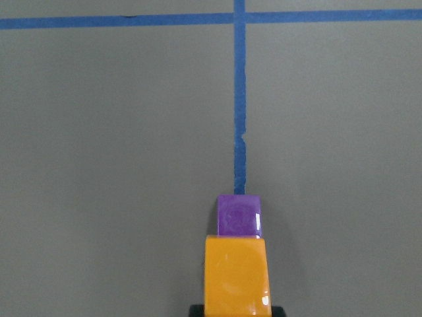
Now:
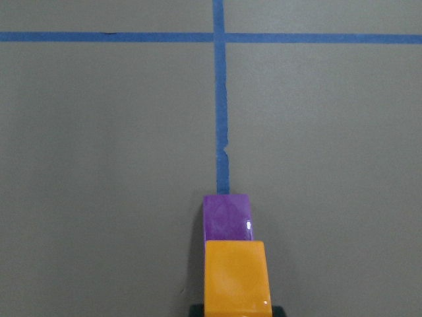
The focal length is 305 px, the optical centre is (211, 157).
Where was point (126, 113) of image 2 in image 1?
[149, 100]
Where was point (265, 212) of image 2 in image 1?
[279, 197]
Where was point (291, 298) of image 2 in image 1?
[300, 275]
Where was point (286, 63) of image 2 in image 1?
[308, 44]
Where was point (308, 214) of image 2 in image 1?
[320, 200]
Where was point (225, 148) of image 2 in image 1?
[242, 136]
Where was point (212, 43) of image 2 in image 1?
[232, 25]
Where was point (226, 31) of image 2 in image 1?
[246, 10]
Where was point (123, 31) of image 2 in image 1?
[143, 14]
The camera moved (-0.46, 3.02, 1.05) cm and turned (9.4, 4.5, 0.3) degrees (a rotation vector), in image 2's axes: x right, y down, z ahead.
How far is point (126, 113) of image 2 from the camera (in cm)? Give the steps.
In image 1: (149, 100)
Lens distortion: small
Corrected for the turn = (149, 100) rotated by (-9.4, -4.5, -0.3) degrees = (125, 151)
Disparity in y = 151 - 113 = 38 px
Pixels from centre = 151 - 157 = -6 px
Depth = (focal length * move down - pixels from centre * move ahead) / disparity = (305 * 3.02 - (-6) * 1.05) / 38 = (921.1 - (-6.3)) / 38 = 927.4 / 38 = 24.4 cm
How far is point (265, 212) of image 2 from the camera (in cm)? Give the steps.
In image 1: (279, 197)
Lens distortion: small
Corrected for the turn = (279, 197) rotated by (-9.4, -4.5, -0.3) degrees = (256, 248)
Disparity in y = 248 - 212 = 36 px
Pixels from centre = 248 - 157 = 91 px
Depth = (focal length * move down - pixels from centre * move ahead) / disparity = (305 * 3.02 - 91 * 1.05) / 36 = (921.1 - 95.55) / 36 = 825.55 / 36 = 22.9 cm
